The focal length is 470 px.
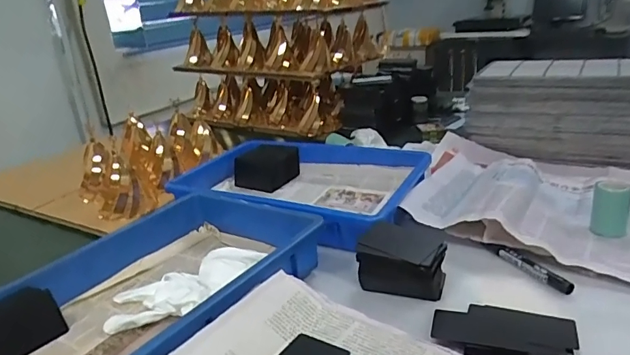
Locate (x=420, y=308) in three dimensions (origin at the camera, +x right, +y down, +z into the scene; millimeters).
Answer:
(113, 140, 499)

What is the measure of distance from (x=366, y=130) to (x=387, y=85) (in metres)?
0.10

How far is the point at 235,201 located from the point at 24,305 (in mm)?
262

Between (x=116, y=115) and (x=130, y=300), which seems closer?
(x=130, y=300)

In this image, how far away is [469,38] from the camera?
8.297 feet

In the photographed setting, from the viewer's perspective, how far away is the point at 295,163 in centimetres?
83.8

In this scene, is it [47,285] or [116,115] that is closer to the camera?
[47,285]

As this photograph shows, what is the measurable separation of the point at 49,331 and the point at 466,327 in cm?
43.5

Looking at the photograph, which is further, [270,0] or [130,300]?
[270,0]

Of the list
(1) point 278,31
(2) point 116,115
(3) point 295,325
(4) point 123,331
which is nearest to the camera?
(3) point 295,325

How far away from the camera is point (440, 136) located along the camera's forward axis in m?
1.00

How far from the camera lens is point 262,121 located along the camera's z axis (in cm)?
123.3

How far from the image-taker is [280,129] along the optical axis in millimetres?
1122

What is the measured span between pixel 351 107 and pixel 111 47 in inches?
55.32

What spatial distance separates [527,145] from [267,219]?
1.623ft

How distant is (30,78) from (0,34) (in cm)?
13.7

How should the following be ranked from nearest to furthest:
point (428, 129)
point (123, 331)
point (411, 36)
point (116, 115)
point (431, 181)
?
1. point (123, 331)
2. point (431, 181)
3. point (428, 129)
4. point (116, 115)
5. point (411, 36)

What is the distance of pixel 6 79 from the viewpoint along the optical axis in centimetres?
139.5

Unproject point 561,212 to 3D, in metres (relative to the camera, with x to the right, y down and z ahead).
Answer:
(0.338, 0.048, 0.641)

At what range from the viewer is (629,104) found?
2.388 ft

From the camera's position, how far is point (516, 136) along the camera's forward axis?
0.82m

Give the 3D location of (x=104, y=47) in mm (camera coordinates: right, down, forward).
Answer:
(-885, -548, 1965)

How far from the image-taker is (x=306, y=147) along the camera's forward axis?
82.1 cm
